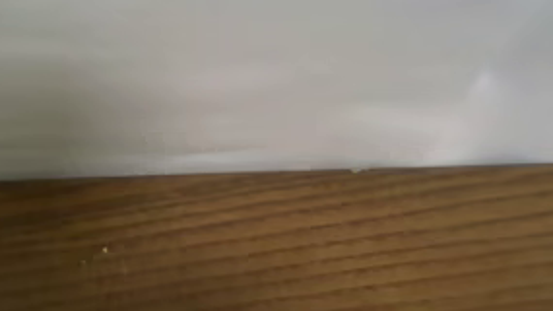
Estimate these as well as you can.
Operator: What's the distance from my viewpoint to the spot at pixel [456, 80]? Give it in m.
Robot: approximately 0.268 m
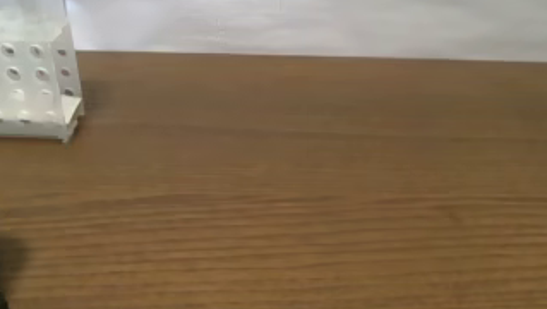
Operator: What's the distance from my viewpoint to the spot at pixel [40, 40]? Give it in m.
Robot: approximately 0.424 m
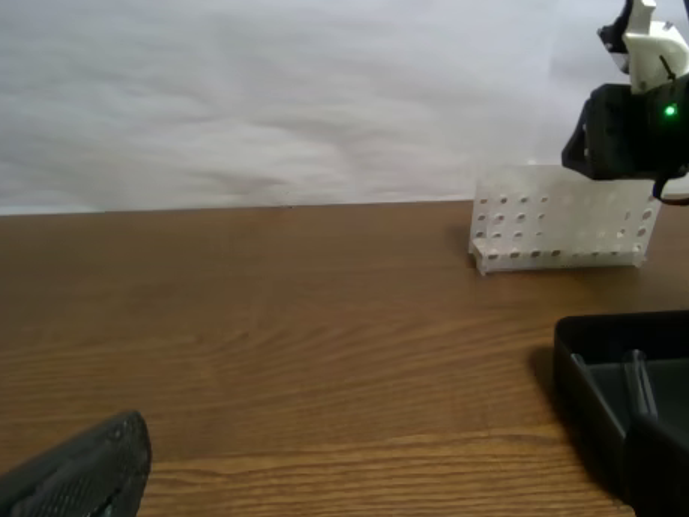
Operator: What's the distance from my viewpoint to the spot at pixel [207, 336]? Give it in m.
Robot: approximately 0.407 m
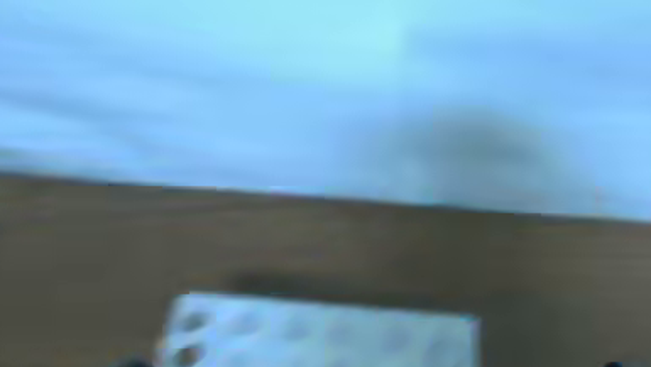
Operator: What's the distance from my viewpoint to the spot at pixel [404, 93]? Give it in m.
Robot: approximately 0.366 m
